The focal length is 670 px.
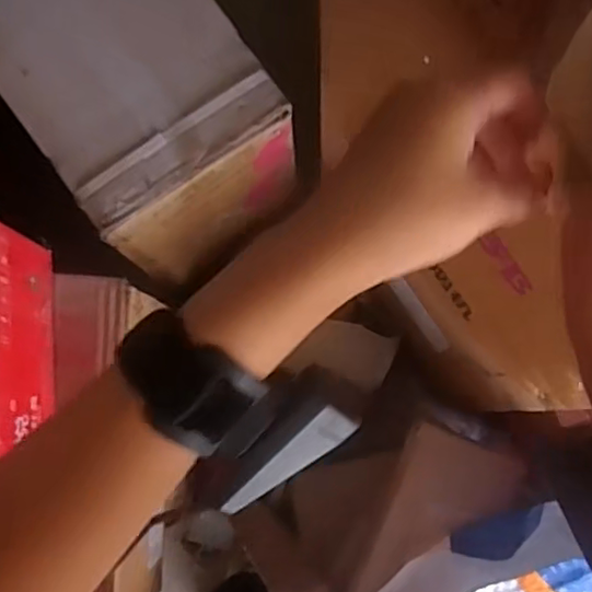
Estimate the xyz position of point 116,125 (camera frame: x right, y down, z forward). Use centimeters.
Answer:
(-20.3, -19.2, 85.9)

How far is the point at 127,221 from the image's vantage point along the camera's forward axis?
32.87 inches

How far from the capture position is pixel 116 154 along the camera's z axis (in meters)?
0.846

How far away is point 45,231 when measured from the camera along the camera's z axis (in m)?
1.108

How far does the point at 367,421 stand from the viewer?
46.97 inches

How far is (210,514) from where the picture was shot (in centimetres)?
108.1

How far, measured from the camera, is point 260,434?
3.543ft

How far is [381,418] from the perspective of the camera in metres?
1.193

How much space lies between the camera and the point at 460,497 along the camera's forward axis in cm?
86.0

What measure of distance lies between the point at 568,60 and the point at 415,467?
0.701 m

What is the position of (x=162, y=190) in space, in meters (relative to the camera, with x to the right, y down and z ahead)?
(-0.149, -0.115, 0.839)

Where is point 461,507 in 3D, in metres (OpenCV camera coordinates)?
(0.228, 0.292, 0.859)

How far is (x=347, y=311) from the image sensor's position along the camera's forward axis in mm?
1121

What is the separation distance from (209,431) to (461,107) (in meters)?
0.152
